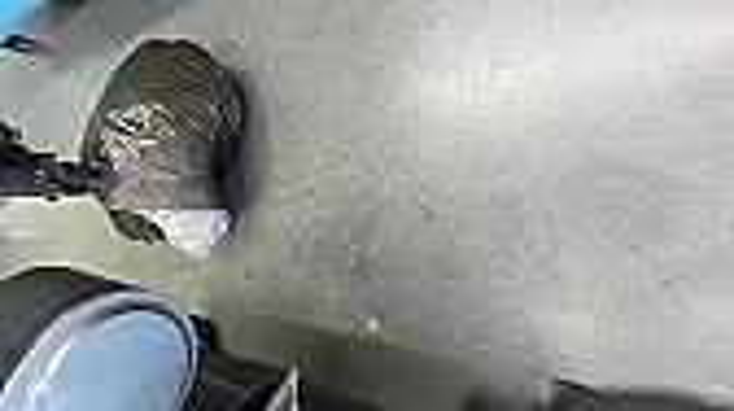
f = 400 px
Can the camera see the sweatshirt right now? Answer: No
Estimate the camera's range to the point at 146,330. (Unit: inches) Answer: 12.5 inches.
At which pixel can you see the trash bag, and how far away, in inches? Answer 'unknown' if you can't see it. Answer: 168,137, 23.1 inches
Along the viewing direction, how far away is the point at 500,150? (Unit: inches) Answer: Roughly 17.6 inches from the viewpoint.
